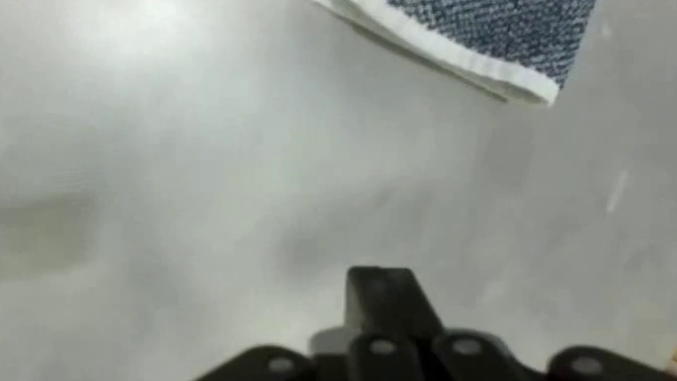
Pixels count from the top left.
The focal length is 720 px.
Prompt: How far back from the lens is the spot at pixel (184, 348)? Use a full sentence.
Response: Measured from the camera, the spot at pixel (184, 348) is 0.254 metres away.

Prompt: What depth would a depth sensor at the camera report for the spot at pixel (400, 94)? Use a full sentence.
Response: The z-distance from the camera to the spot at pixel (400, 94) is 0.286 metres.

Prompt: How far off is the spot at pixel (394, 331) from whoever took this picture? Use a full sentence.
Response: The spot at pixel (394, 331) is at a depth of 0.136 metres.

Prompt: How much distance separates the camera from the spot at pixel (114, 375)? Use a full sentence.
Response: The range from the camera to the spot at pixel (114, 375) is 0.238 metres.

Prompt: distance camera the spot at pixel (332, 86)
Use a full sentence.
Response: The spot at pixel (332, 86) lies at roughly 0.263 metres from the camera.

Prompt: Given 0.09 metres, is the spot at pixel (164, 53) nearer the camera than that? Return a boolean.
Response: False

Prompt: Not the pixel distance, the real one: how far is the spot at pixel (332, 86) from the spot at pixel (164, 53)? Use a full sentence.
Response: The Euclidean distance from the spot at pixel (332, 86) to the spot at pixel (164, 53) measures 0.067 metres.

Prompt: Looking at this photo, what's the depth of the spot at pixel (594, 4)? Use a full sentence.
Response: The spot at pixel (594, 4) has a depth from the camera of 0.348 metres.

